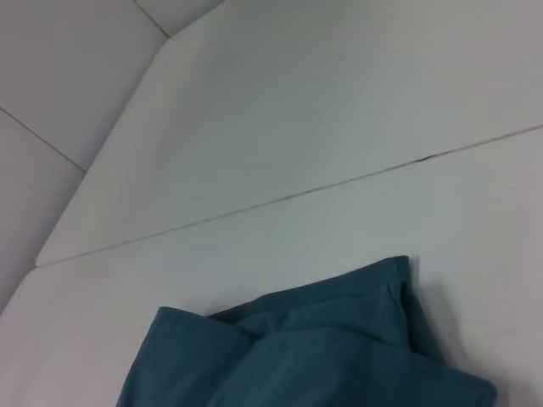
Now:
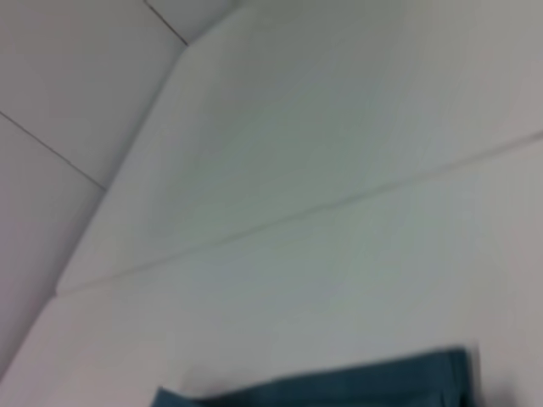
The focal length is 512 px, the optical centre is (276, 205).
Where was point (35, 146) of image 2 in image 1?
[20, 129]
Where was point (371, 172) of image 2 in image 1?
[302, 179]
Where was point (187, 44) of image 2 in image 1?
[168, 37]
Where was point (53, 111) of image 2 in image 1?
[38, 97]
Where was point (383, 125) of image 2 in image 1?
[316, 139]
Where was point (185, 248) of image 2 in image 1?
[150, 233]
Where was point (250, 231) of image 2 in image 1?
[204, 222]
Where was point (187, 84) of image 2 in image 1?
[165, 77]
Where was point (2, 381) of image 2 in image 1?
out of view
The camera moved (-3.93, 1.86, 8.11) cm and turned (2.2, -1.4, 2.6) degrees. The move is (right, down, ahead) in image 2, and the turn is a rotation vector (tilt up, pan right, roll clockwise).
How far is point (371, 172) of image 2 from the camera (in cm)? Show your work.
Match in image 1: (302, 179)
Lens distortion: small
Without the rotation = (302, 179) rotated by (-2.2, 1.4, -2.6) degrees = (314, 197)
Disparity in x = 314 - 371 = -57 px
Pixels from centre = 314 - 276 = 38 px
Depth = (focal length * move right - pixels from centre * move ahead) / disparity = (512 * (-3.93) - 38 * 8.11) / (-57) = (-2012.16 - 308.18) / (-57) = -2320.34 / (-57) = 40.7 cm
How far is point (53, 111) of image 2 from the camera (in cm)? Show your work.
Match in image 1: (38, 97)
Lens distortion: small
Without the rotation = (38, 97) rotated by (-2.2, 1.4, -2.6) degrees = (51, 129)
Disparity in y = 129 - 111 = 18 px
Pixels from centre = 129 - 205 = -76 px
Depth = (focal length * move down - pixels from centre * move ahead) / disparity = (512 * 1.86 - (-76) * 8.11) / 18 = (952.32 - (-616.36)) / 18 = 1568.68 / 18 = 87.1 cm
